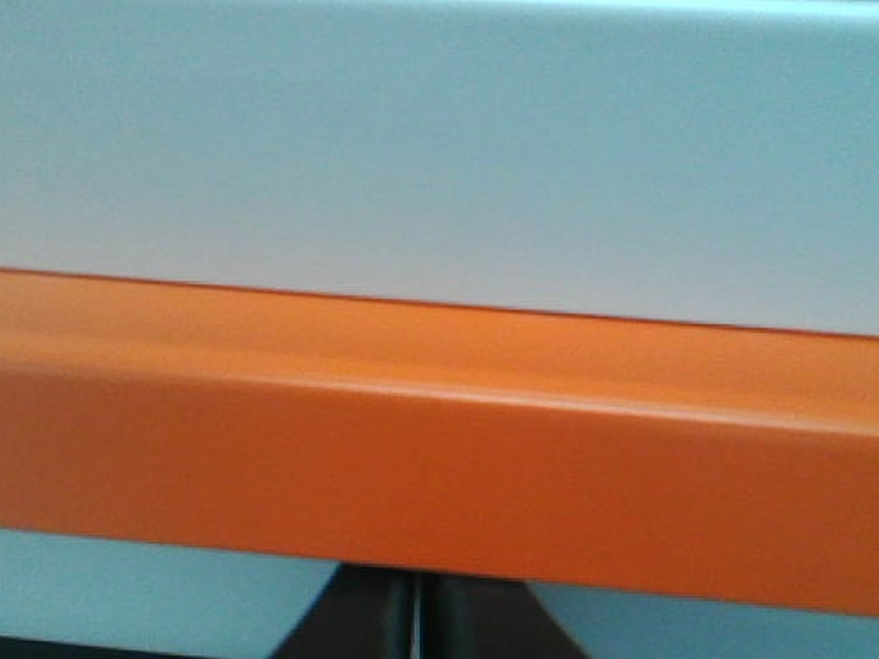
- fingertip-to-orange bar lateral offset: right 3cm
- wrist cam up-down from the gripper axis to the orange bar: up 3cm
